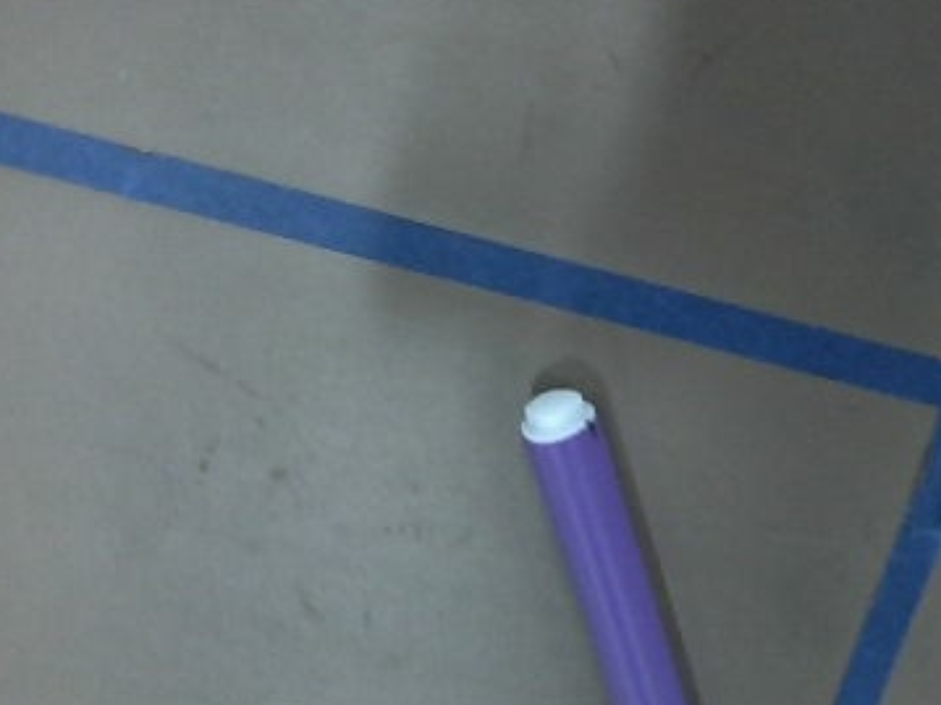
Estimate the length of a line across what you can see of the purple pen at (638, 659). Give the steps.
Real size ≈ 1.7 cm
Opposite edges: (601, 672), (678, 646)
Size in pixels = sqrt((678 - 601)^2 + (672 - 646)^2) = 81 px
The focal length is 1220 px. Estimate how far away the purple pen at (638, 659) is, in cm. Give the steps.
Distance from the camera = focal length * real size / size in pixels = 1220 * 1.7 / 81 = 25.6 cm
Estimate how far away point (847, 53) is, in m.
0.228
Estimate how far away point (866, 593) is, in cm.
26.1
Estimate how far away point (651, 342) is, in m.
0.243
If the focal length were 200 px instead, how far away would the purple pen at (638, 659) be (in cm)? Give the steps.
Distance from the camera = focal length * real size / size in pixels = 200 * 1.7 / 81 = 4.2 cm
